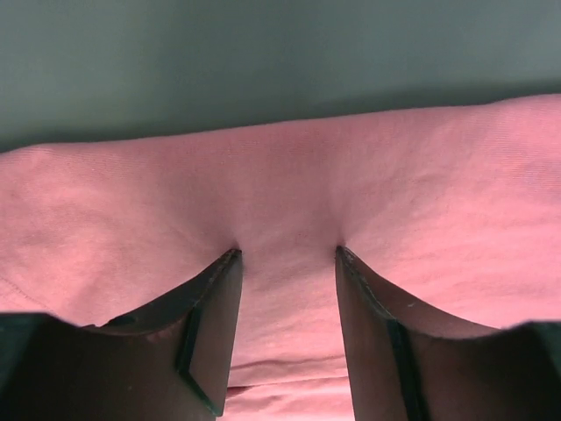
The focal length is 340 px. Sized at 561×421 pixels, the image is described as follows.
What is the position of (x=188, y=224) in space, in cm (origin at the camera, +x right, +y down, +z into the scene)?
(-3.8, 0.5, 13.4)

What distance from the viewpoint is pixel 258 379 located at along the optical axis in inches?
7.23

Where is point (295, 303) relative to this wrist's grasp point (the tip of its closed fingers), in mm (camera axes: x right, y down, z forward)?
(4, 23, 9)

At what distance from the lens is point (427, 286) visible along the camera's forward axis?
15.8cm

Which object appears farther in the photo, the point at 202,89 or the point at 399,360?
the point at 202,89

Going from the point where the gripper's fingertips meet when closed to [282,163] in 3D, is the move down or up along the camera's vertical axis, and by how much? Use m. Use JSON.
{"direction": "up", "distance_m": 0.036}

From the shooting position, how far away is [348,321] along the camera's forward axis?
115 millimetres

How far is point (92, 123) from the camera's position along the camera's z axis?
0.381ft

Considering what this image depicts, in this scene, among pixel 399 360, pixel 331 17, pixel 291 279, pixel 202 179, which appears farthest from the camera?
pixel 291 279

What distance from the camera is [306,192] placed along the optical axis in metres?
0.128

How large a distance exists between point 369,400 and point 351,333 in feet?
0.078

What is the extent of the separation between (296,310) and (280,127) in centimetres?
8.8

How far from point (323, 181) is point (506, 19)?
0.075 m

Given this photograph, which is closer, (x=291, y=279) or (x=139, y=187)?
(x=139, y=187)

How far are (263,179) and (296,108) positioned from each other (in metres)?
0.027

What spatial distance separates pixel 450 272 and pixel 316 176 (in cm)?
8.1

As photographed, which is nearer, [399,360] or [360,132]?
[399,360]

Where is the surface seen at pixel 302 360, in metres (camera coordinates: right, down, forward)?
(0.010, 0.080, 0.183)

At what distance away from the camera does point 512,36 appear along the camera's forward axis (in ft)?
0.349

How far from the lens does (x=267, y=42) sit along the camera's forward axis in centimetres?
10.5

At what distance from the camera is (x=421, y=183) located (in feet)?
0.427

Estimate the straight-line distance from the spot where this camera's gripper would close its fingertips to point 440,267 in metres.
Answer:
0.069

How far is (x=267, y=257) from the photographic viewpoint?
14.3cm

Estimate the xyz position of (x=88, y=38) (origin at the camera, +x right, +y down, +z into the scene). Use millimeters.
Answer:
(-60, -53, 103)

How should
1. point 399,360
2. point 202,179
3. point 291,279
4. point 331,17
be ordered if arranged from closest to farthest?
point 399,360 < point 331,17 < point 202,179 < point 291,279

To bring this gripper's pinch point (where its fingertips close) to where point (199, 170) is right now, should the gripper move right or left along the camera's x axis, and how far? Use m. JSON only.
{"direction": "left", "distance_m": 0.032}

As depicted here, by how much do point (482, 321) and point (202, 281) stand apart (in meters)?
0.149
